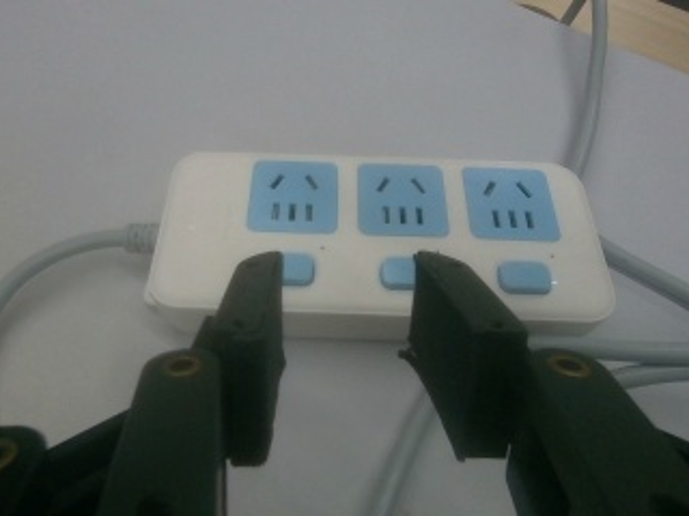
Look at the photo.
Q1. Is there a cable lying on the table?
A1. Yes, there is.

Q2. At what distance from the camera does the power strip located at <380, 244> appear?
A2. 174 millimetres

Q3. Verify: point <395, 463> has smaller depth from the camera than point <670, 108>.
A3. Yes

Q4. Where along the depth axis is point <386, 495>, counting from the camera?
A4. 159 millimetres

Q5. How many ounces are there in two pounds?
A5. There are 32 ounces in two pounds.

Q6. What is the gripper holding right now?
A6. The gripper isn't holding anything; its jaws are open and empty.

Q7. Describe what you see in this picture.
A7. A white power strip with blue sockets and blue buttons lies on a pale surface among grey cables, with a dark gripper's open jaws in front of it.

